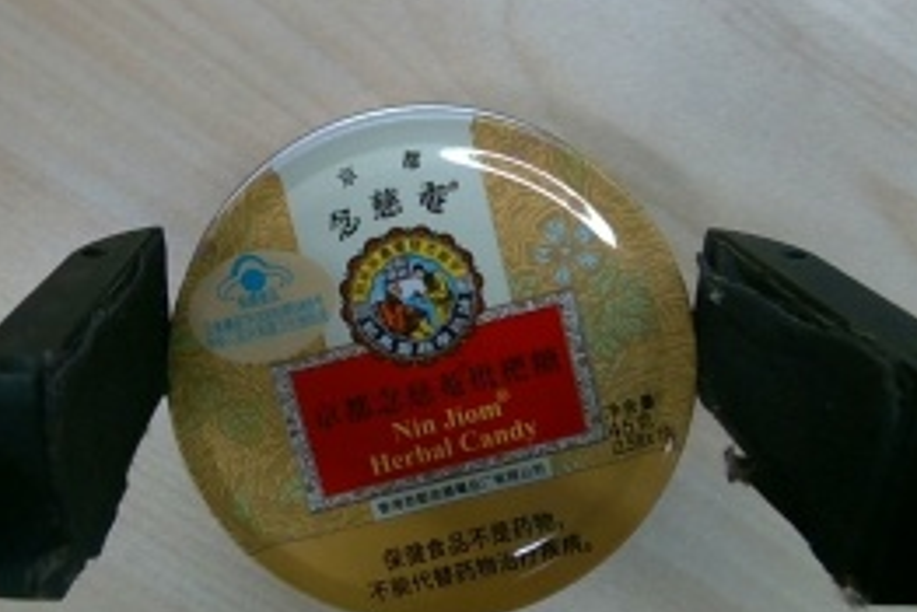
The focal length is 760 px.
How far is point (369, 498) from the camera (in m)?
0.09
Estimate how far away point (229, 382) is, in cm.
8.7
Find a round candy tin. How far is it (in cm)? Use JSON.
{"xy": [432, 368], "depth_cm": 8.7}
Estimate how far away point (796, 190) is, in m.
0.12
